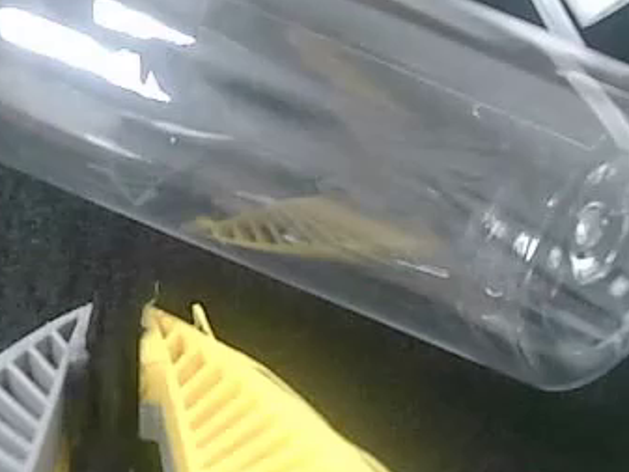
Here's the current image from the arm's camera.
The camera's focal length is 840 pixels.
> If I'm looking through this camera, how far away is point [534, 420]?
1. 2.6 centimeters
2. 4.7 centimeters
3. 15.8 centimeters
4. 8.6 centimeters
3.
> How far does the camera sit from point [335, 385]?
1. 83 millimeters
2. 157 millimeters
2.
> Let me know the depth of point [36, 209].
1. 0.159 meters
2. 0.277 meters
1.
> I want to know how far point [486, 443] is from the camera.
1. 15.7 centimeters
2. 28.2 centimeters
1.
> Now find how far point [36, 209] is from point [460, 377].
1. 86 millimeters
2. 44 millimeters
1.
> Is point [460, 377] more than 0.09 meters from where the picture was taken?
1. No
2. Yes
2.
